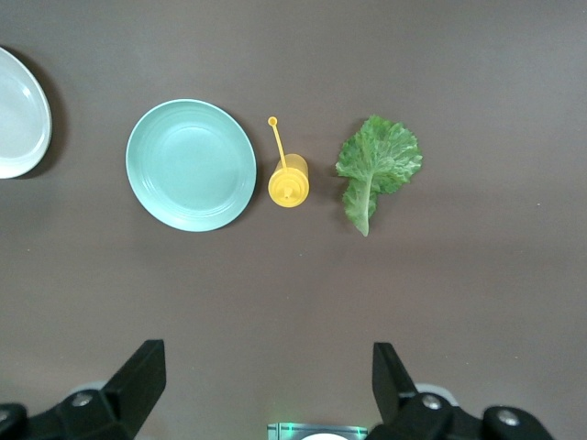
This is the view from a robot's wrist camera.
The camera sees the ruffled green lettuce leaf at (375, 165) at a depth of 522 mm.
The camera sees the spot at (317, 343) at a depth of 638 mm.
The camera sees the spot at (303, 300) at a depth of 614 mm.
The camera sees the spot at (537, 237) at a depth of 562 mm.
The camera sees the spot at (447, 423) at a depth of 96 mm.
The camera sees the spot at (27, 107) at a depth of 524 mm.
